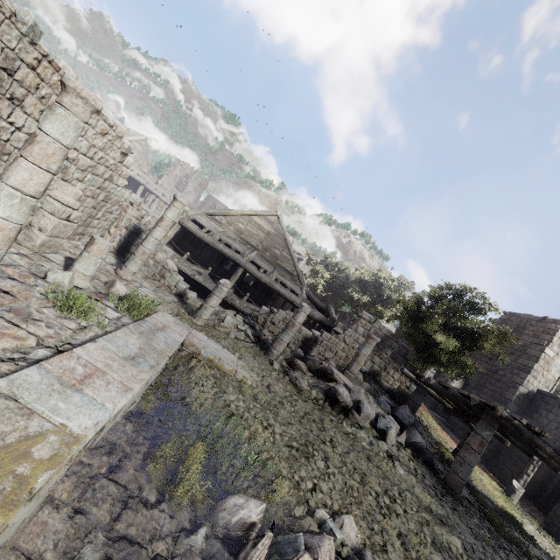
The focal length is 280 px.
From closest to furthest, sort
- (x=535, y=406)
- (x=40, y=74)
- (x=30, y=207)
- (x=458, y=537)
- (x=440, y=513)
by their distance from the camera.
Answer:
(x=30, y=207)
(x=40, y=74)
(x=458, y=537)
(x=440, y=513)
(x=535, y=406)

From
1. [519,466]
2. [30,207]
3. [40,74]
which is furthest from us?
[519,466]

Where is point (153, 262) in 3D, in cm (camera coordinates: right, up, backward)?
(-630, 89, -1396)

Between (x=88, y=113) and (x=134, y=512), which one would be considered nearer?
(x=134, y=512)

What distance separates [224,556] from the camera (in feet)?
12.3

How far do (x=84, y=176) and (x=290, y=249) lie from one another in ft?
40.2

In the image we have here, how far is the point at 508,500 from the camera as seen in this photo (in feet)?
45.2

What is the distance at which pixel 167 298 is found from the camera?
1263cm

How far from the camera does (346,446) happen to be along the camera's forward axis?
27.5 ft

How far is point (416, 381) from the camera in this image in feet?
44.7

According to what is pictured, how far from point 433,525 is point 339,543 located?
3.47m

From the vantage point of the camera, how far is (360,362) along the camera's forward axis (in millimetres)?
12547

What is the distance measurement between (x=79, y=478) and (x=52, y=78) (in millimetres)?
8409

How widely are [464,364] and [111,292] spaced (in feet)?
54.8

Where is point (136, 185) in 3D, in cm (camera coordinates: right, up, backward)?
(-1677, 1106, -3262)

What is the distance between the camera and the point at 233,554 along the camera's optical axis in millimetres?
3812

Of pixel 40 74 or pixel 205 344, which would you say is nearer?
pixel 40 74

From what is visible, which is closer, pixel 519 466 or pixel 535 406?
pixel 519 466

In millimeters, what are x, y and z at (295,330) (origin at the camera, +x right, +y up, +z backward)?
(659, -2166, -12055)

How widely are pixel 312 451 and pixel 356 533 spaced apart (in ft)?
6.64

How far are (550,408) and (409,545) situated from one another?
56.6ft

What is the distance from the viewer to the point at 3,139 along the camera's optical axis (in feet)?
21.2

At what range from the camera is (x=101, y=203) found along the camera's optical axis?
11.3 m
